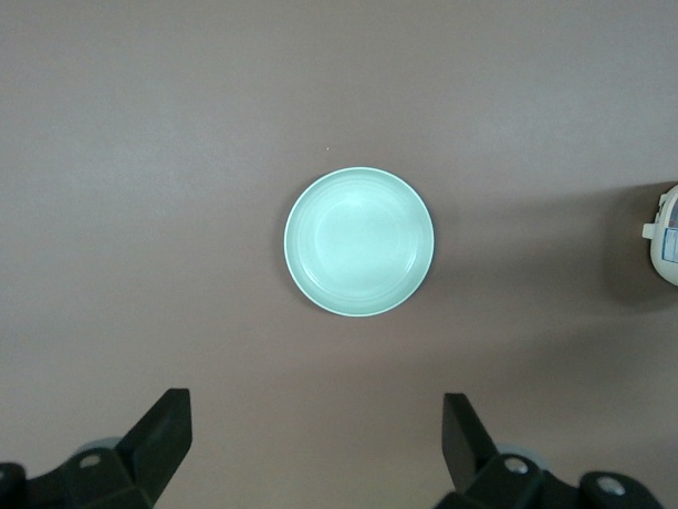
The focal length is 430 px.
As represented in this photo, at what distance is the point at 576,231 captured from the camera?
543 mm

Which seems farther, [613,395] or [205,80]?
[613,395]

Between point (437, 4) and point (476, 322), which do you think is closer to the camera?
point (437, 4)

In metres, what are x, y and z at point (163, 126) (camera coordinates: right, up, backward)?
(-0.215, 0.156, -0.525)

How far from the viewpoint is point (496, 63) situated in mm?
513

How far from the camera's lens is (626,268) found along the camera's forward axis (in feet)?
1.810

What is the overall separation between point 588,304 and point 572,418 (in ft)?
0.527

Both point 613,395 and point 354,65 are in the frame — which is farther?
point 613,395

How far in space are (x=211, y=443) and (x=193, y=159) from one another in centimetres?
37.8

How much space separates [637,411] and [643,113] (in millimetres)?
394

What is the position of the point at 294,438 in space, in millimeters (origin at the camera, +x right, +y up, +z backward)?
(-60, -251, -584)

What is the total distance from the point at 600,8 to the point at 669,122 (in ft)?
0.536

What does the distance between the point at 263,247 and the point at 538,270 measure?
0.355 metres

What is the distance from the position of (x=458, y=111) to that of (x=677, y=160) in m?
0.284

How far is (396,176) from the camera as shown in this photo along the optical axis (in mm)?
529

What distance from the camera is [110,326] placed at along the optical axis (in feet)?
1.846

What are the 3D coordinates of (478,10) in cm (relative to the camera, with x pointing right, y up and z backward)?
(16.5, 28.9, -50.5)

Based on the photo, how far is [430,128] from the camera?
52.6cm

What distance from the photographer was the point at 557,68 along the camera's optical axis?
513 millimetres

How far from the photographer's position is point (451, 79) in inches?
20.32

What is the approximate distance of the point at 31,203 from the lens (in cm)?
54.0
